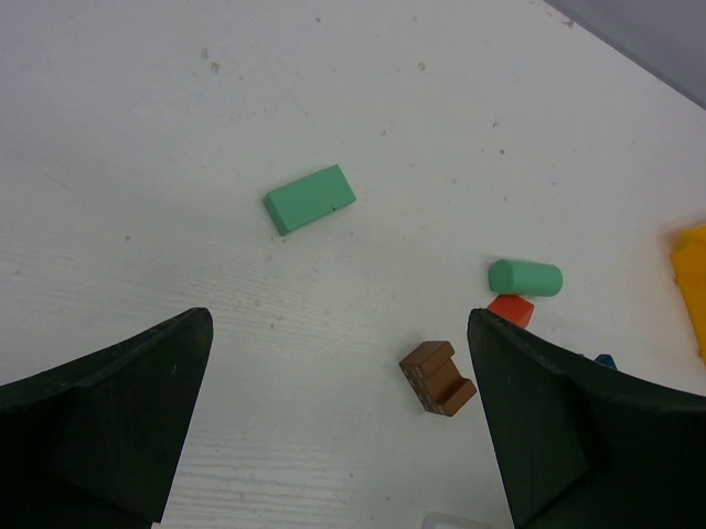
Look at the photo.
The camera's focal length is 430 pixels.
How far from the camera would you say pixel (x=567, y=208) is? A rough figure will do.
44 centimetres
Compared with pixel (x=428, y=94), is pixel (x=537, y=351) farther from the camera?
no
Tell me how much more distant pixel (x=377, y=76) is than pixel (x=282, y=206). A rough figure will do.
7 centimetres
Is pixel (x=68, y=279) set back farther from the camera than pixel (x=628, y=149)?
no
